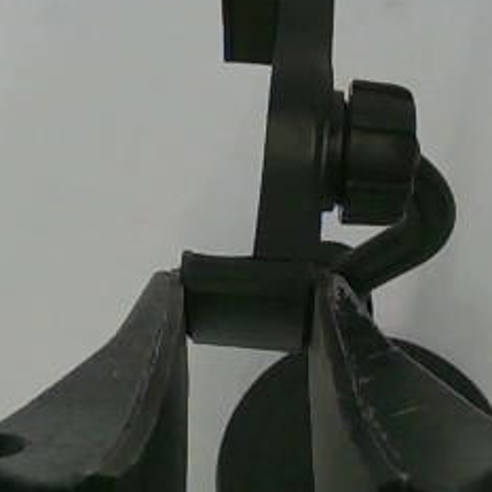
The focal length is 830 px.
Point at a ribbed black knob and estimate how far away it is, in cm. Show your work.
Location: (381, 150)
Edge pixels: (376, 225), (384, 86)
Apparent span = sqrt((384 - 376)**2 + (225 - 86)**2) = 139 px
True span ~ 2.7 cm
Depth = focal length * true span / apparent span = 830 * 2.7 / 139 = 16.1 cm
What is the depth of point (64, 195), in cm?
45.2
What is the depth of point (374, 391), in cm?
9.1
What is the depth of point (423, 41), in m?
0.491
